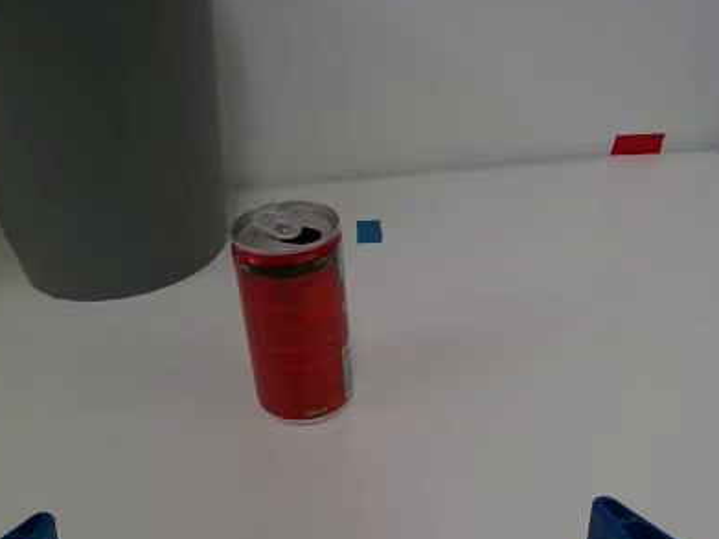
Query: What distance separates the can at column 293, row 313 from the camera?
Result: 33.2 cm
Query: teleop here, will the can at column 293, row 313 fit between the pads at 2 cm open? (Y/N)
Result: N
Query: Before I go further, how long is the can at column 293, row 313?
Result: 10.8 cm
